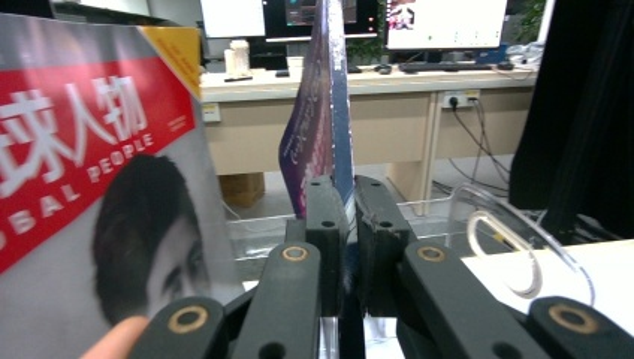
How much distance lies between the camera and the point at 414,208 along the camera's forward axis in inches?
70.58

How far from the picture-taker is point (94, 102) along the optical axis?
13.0 centimetres

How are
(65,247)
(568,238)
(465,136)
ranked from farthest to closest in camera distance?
(465,136), (568,238), (65,247)

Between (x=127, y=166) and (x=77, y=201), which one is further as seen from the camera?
(x=127, y=166)

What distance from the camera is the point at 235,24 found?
145.35 inches

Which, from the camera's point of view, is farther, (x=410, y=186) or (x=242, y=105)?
(x=410, y=186)

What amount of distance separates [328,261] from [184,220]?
0.14m

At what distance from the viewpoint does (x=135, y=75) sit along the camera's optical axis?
160mm

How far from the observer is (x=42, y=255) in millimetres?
96

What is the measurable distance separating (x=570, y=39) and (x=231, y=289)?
1428mm

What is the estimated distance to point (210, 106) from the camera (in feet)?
4.55

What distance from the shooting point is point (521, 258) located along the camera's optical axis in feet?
1.35

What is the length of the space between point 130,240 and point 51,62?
0.07 meters

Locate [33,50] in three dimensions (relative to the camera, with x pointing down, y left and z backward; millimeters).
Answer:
(-41, 90, -103)

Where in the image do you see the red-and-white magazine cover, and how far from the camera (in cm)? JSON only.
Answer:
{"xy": [88, 186], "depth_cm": 11.9}

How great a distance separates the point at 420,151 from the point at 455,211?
1.41 m

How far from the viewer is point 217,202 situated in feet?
0.83

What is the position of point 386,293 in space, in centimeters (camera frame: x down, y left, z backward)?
(2.9, -1.8, -8.1)
